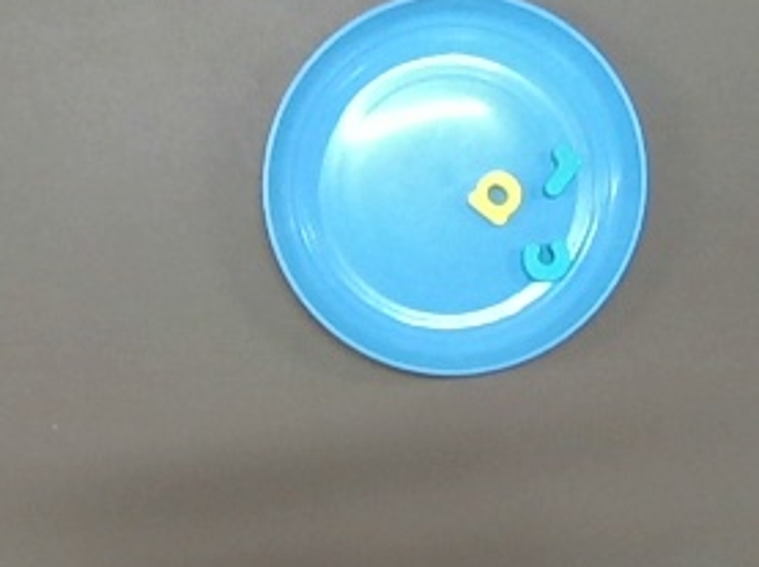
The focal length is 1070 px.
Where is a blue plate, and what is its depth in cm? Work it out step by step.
Pixel: (390, 245)
Endpoints: (261, 183), (648, 183)
Size in the image = 648 − 261 = 387 px
Physical size ≈ 19.9 cm
Depth = focal length × physical size ÷ size in the image = 1070 × 19.9 ÷ 387 = 55.0 cm
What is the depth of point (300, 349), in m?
0.57
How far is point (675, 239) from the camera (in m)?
0.57
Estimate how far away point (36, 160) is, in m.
0.56
